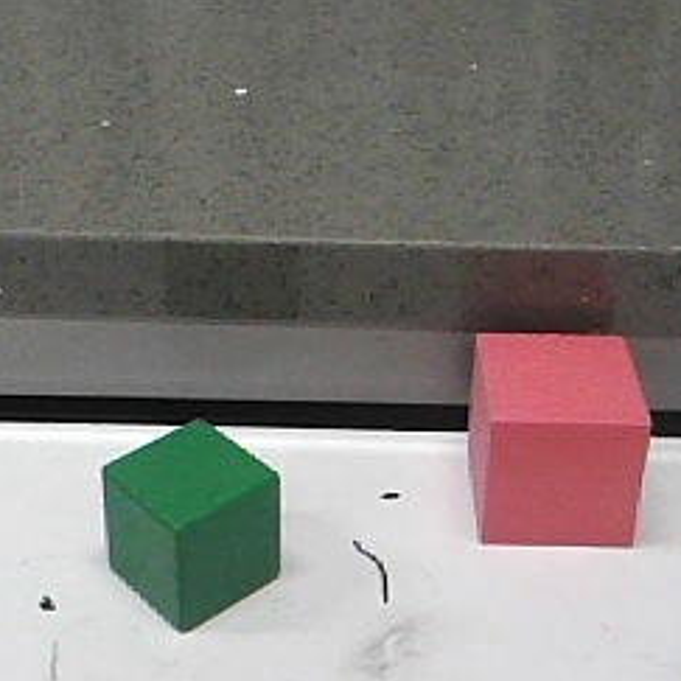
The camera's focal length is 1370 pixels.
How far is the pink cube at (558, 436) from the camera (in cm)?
53.6
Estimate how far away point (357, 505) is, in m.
0.557
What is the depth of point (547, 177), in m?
0.601
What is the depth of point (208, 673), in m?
0.481
